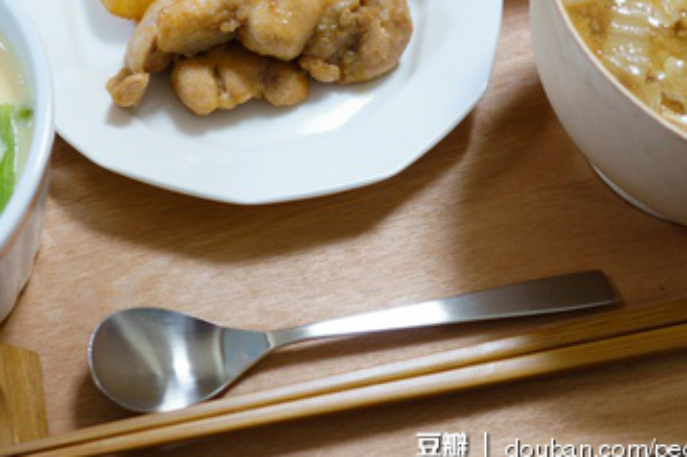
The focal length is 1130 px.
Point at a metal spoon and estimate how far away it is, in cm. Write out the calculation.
Location: (222, 351)
Opposite edges: (92, 372), (610, 284)
Span in pixels = sqrt((610 - 92)^2 + (372 - 284)^2) = 525 px
True span ≈ 12.8 cm
Depth = focal length * true span / span in pixels = 1130 * 12.8 / 525 = 27.6 cm
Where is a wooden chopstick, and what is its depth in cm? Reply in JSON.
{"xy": [477, 351], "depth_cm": 27.4}
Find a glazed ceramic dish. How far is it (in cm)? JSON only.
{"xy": [255, 130], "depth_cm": 32.3}
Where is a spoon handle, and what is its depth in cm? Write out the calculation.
Location: (468, 305)
Opposite edges: (268, 334), (610, 284)
Span in pixels = sqrt((610 - 268)^2 + (334 - 284)^2) = 346 px
True span ≈ 8.7 cm
Depth = focal length * true span / span in pixels = 1130 * 8.7 / 346 = 28.4 cm
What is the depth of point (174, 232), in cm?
30.3
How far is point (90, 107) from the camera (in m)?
0.316
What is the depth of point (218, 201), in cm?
29.8
